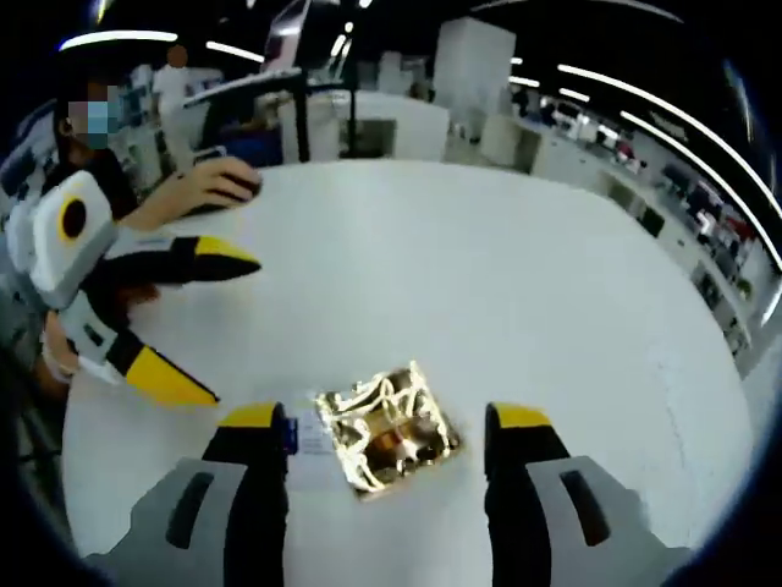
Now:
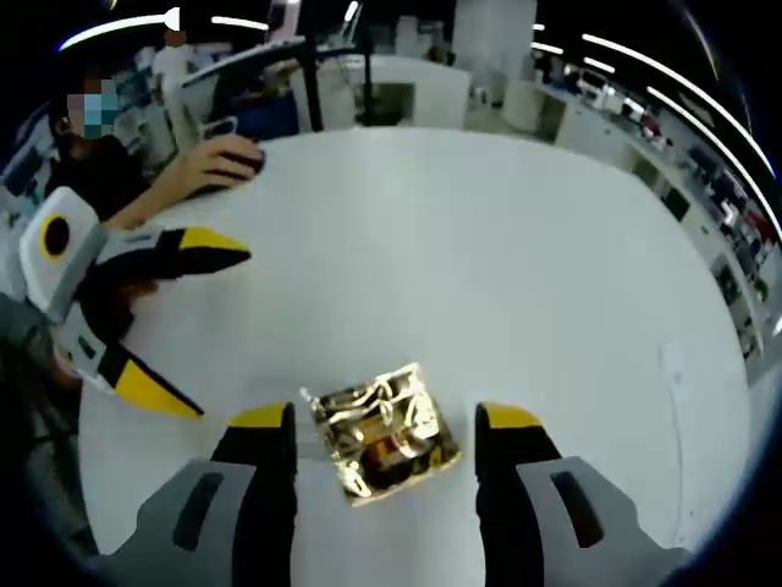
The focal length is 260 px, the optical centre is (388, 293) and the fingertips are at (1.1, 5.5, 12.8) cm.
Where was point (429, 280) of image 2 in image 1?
[421, 290]
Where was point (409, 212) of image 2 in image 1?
[400, 232]
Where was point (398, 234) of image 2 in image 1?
[392, 250]
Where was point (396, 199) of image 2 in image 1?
[387, 221]
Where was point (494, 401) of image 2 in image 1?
[502, 401]
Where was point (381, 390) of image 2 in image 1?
[383, 386]
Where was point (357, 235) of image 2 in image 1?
[353, 251]
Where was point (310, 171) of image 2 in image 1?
[307, 195]
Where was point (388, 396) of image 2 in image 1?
[390, 392]
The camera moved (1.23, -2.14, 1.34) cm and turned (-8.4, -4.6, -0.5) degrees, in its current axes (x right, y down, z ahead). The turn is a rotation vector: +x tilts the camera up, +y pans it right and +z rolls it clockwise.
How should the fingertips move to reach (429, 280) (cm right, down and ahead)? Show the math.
Same point in image 1: (421, 290)
Lens distortion: small
Corrected for the turn = (421, 290) rotated by (8.4, 4.6, 0.5) degrees = (443, 252)
Shift in y = 252 - 280 = -28 px
Pixels from centre = 252 - 293 = -41 px
Depth = (focal length * move down - pixels from centre * move ahead) / shift = (260 * (-2.14) - (-41) * 1.34) / (-28) = (-556.4 - (-54.94)) / (-28) = -501.46 / (-28) = 17.9 cm
Right of the camera = (x - centre x) * depth / focal length = (429 - 388) * 17.9 / 260 = 2.8 cm
Down from the camera = (y - centre y) * depth / focal length = (280 - 293) * 17.9 / 260 = -0.9 cm
From the fingertips = (right, down, depth) - fingertips = (2.8, -0.9, 17.9) - (1.1, 5.5, 12.8) = (1.7, -6.4, 5.1) cm
Between the fingers? no
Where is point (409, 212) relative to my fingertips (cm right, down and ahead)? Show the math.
Same point in image 1: (400, 232)
Lens distortion: too large to triangulate
Depth: about 23.0 cm
Right of the camera: about 2.0 cm
Down from the camera: about -7.5 cm
From the fingertips = (right, down, depth) - fingertips = (2.0, -7.5, 23.0) - (1.1, 5.5, 12.8) = (0.9, -13.0, 10.2) cm
Between the fingers? no
